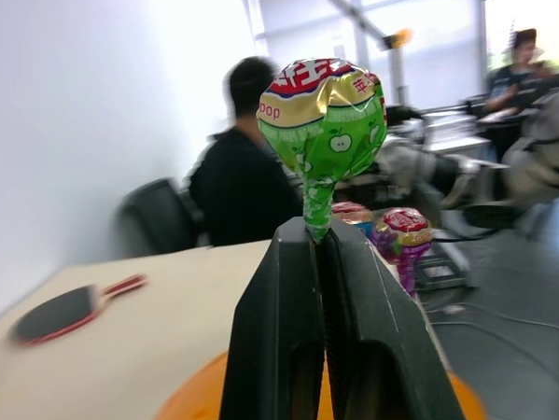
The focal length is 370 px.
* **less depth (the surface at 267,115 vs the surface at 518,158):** the surface at 267,115
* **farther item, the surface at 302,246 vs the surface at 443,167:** the surface at 443,167
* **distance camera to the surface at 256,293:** 6.6 centimeters
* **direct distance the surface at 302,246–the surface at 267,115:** 3.2 centimeters
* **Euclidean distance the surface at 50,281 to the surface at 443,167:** 88.5 centimeters
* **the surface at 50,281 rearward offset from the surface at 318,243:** 78.7 centimeters
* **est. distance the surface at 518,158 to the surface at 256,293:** 44.9 centimeters
